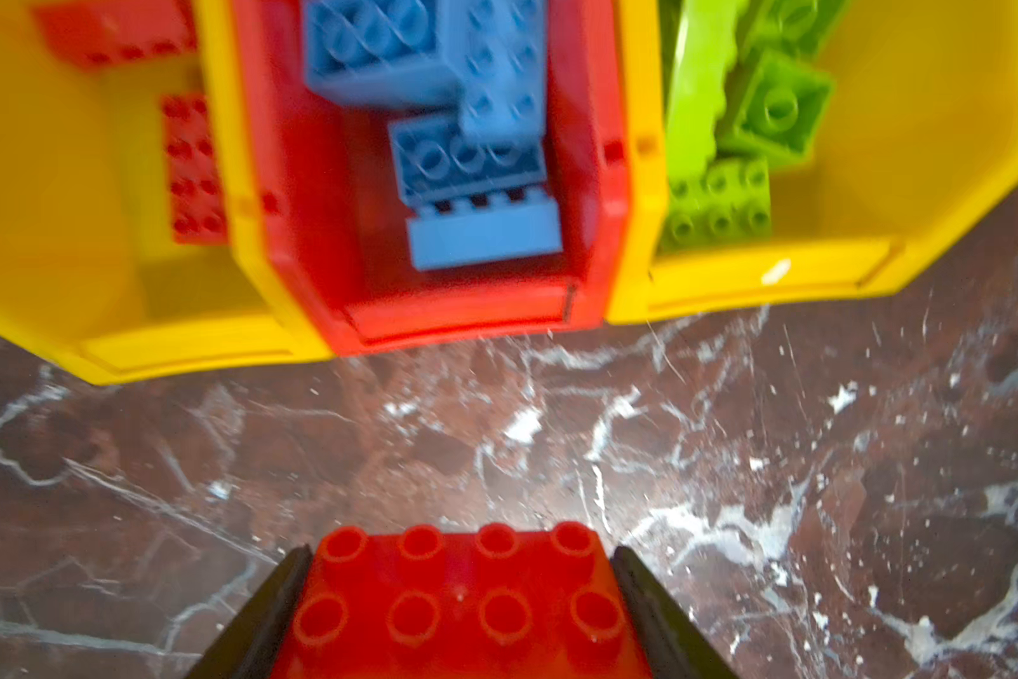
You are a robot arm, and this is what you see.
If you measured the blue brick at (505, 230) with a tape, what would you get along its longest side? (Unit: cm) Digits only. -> 6.4
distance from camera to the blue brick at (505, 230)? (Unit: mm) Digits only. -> 181
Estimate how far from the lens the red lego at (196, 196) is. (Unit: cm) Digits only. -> 20.0
